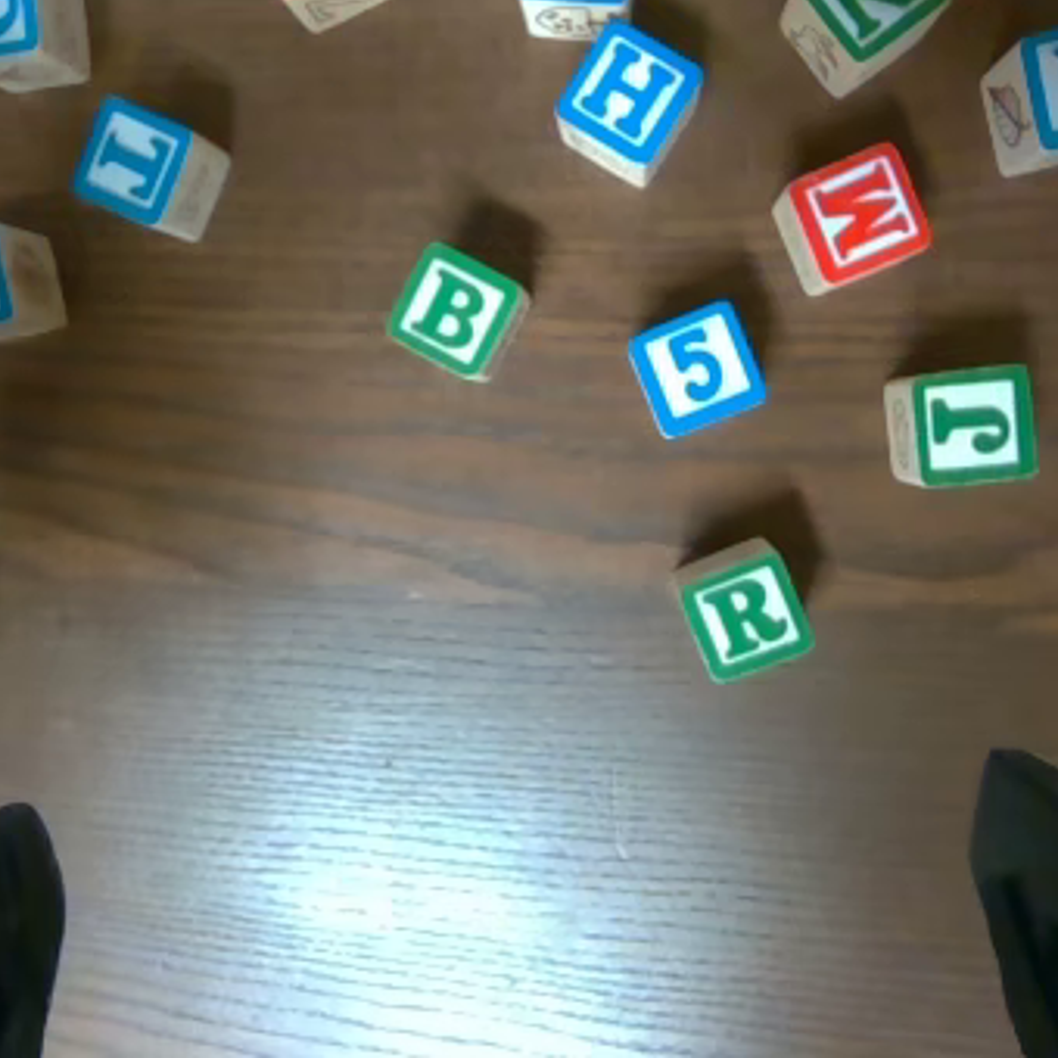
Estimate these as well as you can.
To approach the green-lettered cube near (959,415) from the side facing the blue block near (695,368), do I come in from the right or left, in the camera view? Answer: left
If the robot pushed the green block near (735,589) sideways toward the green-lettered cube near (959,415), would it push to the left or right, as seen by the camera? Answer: right
